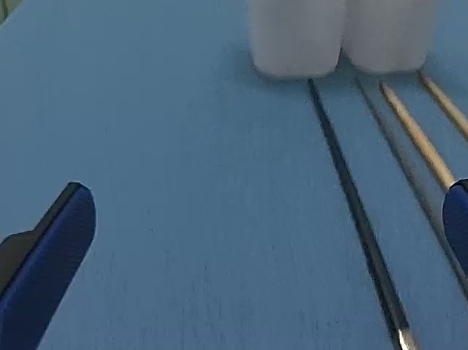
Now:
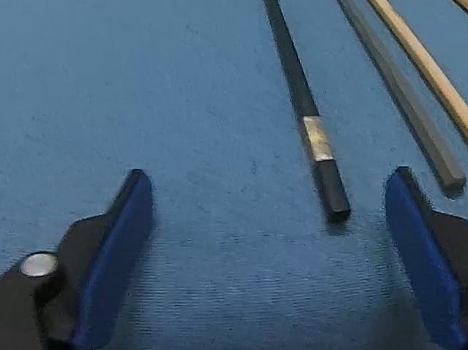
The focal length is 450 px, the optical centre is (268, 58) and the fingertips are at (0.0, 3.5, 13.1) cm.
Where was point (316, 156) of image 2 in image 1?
out of view
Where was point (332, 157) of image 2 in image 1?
out of view
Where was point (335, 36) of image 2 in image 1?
[410, 225]
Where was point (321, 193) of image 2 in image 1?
out of view
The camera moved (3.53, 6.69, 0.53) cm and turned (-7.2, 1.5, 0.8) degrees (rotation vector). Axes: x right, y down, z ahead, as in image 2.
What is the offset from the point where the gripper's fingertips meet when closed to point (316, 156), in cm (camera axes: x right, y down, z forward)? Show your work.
In image 1: out of view, so can't triangulate
Depth ~ 14.2 cm
Right of the camera = (x - centre x) * depth / focal length = (316 - 268) * 14.2 / 450 = 1.5 cm
Down from the camera = (y - centre y) * depth / focal length = (156 - 58) * 14.2 / 450 = 3.1 cm
From the fingertips = (right, down, depth) - fingertips = (1.5, 3.1, 14.2) - (0.0, 3.5, 13.1) = (1.5, -0.4, 1.1) cm
Between the fingers? maybe
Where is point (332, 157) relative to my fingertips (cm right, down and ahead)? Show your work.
In image 1: out of view, so can't triangulate
Depth ~ 14.2 cm
Right of the camera = (x - centre x) * depth / focal length = (332 - 268) * 14.2 / 450 = 2.0 cm
Down from the camera = (y - centre y) * depth / focal length = (157 - 58) * 14.2 / 450 = 3.1 cm
From the fingertips = (right, down, depth) - fingertips = (2.0, 3.1, 14.2) - (0.0, 3.5, 13.1) = (2.0, -0.4, 1.1) cm
Between the fingers? maybe
